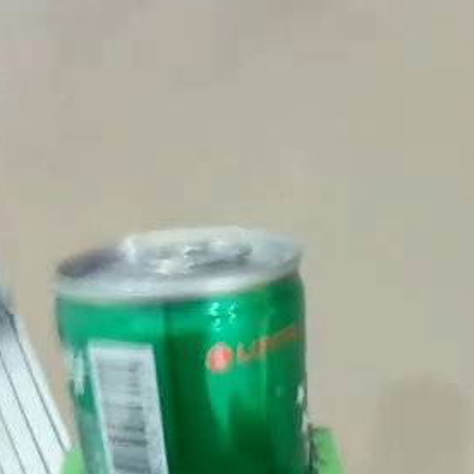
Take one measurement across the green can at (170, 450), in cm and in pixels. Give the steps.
Physical span: about 5.1 cm
Edge pixels: (84, 454), (307, 444)
Apparent span = sqrt((307 - 84)^2 + (454 - 444)^2) = 223 px
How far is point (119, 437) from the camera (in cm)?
13.0
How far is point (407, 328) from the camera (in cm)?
37.6
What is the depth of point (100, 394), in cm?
13.0
